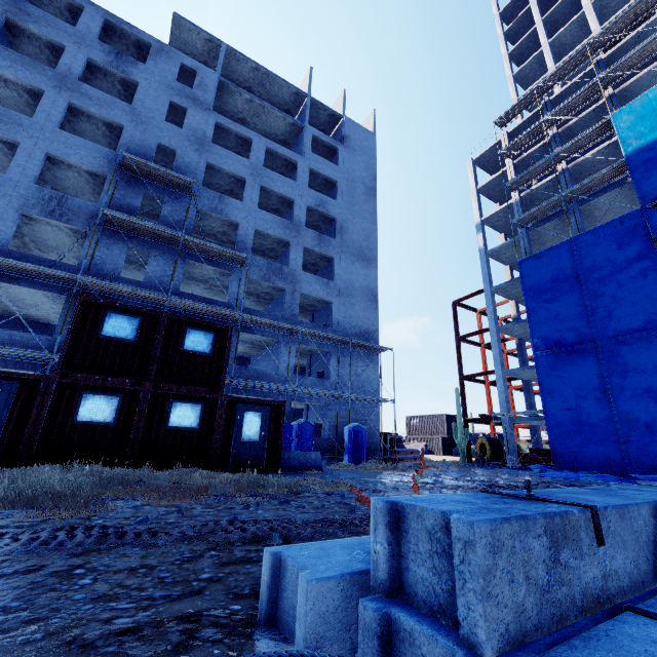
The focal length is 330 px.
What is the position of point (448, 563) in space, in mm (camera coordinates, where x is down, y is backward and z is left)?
(902, -1264, -460)

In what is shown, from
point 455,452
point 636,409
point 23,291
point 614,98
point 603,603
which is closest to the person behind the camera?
point 603,603

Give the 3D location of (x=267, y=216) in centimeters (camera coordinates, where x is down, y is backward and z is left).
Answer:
(-850, -2483, 462)

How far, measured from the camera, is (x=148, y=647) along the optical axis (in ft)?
5.04

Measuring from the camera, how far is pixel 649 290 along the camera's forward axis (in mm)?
19609

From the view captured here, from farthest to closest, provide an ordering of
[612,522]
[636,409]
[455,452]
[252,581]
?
[455,452]
[636,409]
[252,581]
[612,522]

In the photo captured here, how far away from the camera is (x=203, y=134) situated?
23.8 meters

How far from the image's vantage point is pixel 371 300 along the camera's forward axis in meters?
28.1

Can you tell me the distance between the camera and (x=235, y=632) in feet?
5.59

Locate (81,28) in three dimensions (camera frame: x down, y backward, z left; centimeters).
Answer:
(-1940, -2122, 1595)

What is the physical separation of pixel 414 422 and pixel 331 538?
40.8 meters

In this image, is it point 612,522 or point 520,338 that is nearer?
point 612,522

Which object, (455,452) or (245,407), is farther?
(455,452)

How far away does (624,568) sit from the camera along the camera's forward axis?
1.57 m

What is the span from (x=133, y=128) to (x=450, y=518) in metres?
27.4

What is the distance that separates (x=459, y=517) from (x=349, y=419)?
69.4 ft

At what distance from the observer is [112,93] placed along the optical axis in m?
23.6

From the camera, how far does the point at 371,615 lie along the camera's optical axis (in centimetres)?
133

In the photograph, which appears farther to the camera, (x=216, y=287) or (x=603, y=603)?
(x=216, y=287)

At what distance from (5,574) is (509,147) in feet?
129

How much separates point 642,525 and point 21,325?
29885mm

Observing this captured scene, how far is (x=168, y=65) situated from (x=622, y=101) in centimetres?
3490

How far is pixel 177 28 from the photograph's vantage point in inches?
1043
